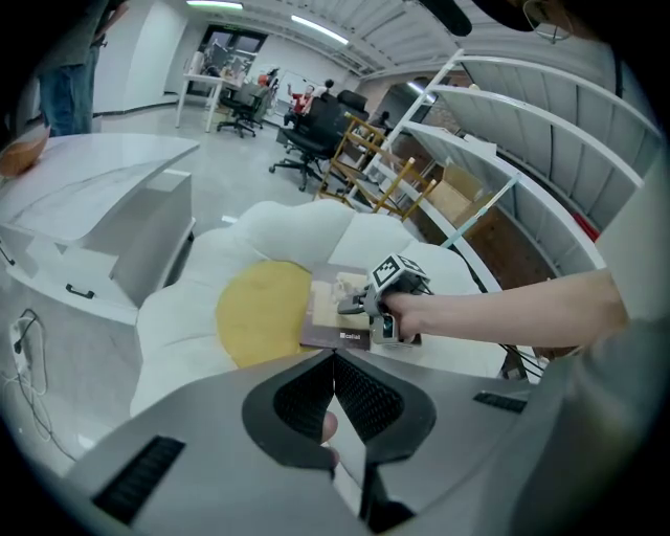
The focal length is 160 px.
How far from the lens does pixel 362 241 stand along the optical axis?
508 mm

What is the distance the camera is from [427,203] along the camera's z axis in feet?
2.513

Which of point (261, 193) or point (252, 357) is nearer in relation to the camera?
point (252, 357)

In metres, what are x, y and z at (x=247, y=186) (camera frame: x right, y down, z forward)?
(-0.676, -0.653, 1.074)

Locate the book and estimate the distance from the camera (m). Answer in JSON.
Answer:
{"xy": [333, 315], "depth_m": 0.374}

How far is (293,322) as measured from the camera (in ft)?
1.193

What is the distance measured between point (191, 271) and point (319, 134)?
180.1 cm

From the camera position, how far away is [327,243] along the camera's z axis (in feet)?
1.734

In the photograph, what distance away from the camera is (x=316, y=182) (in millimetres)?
1792

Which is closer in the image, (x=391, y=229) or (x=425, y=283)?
(x=425, y=283)

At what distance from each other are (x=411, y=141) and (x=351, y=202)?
1.320 m

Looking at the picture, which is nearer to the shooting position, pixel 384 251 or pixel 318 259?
pixel 384 251

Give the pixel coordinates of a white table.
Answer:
[94,199]

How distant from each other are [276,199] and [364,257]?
0.996 meters

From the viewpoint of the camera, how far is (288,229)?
47.8 cm

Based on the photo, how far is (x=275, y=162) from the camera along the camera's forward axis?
1649mm

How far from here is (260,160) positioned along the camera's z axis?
4.923 feet

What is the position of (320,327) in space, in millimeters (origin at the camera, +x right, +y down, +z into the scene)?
(-30, 132, 353)

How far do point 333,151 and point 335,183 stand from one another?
2.298 feet
